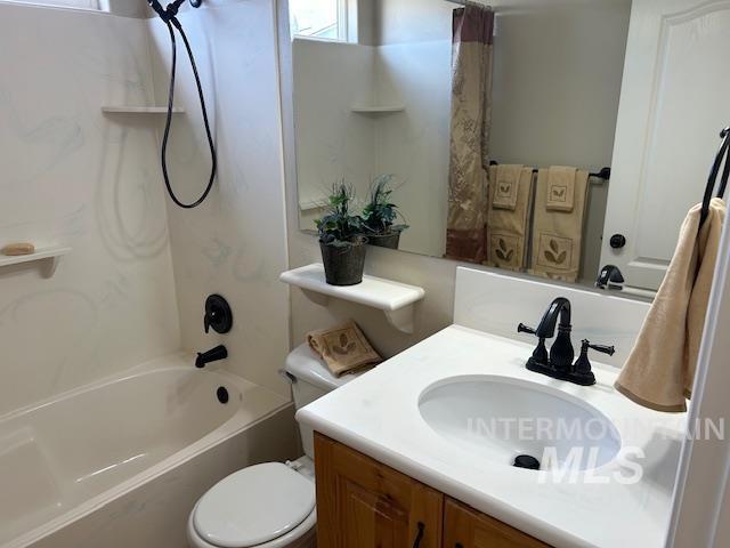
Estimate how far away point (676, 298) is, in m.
0.869
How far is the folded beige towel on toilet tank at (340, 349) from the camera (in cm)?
165.4
